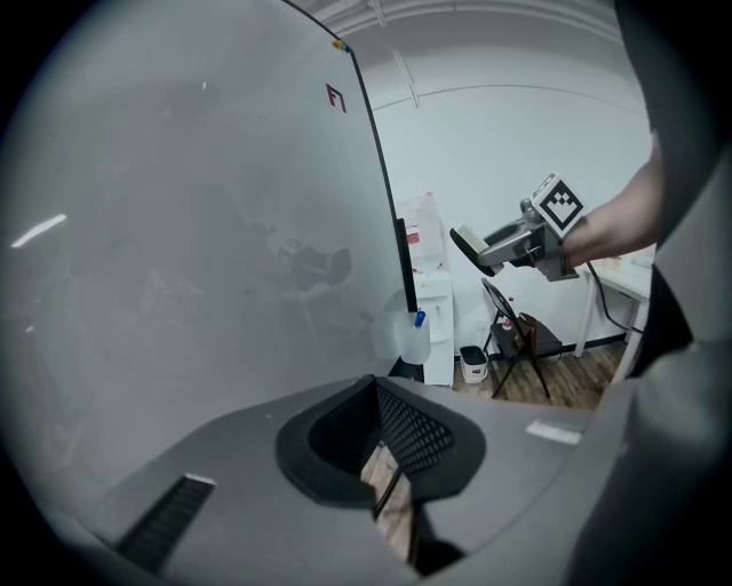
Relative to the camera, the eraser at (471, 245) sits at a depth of 10.4 inches.
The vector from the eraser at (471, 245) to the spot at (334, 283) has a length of 9.2 inches.
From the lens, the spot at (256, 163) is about 5.1 inches away.
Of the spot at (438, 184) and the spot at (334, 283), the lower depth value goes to the spot at (334, 283).
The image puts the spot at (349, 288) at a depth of 9.9 inches.
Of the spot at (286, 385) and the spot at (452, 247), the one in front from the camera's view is the spot at (286, 385).
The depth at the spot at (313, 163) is 7.5 inches.
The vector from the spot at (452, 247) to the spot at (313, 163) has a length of 45.9 inches.
